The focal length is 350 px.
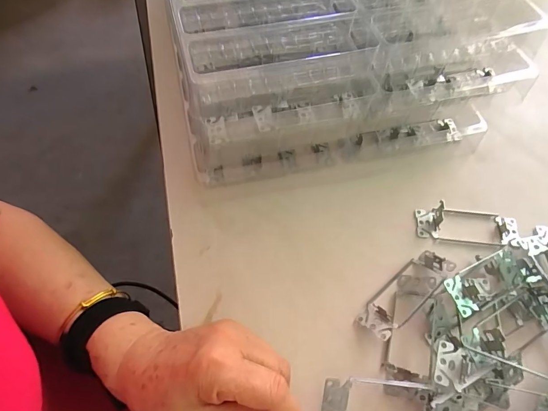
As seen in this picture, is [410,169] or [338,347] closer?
[338,347]

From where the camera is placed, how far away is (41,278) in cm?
29.8

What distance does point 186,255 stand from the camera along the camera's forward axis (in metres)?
0.349

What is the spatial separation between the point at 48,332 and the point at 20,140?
1.251m

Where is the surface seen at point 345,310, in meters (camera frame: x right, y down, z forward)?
(0.067, 0.098, 0.326)

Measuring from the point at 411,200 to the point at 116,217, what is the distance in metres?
1.088

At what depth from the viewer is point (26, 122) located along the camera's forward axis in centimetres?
129.8

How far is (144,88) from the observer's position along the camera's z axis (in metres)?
1.351

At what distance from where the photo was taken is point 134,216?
47.82 inches

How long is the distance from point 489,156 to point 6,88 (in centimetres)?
178.8

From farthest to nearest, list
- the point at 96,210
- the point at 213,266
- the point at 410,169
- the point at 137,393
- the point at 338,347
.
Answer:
the point at 96,210, the point at 410,169, the point at 213,266, the point at 338,347, the point at 137,393

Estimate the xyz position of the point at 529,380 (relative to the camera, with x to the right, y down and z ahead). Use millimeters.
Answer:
(210, 144, 286)

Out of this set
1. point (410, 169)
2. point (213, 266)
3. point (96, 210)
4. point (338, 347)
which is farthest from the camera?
point (96, 210)

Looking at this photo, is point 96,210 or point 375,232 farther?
point 96,210

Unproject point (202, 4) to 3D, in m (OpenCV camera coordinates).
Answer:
(-0.072, -0.203, 0.350)

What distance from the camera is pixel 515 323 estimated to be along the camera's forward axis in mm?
320

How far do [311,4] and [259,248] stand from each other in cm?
26.5

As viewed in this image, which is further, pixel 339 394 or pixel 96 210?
pixel 96 210

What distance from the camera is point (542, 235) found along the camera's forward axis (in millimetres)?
359

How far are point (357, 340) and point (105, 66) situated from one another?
157.7cm

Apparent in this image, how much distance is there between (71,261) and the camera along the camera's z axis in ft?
1.053

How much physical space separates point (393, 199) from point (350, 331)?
151 mm

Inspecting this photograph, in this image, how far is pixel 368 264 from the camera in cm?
35.1
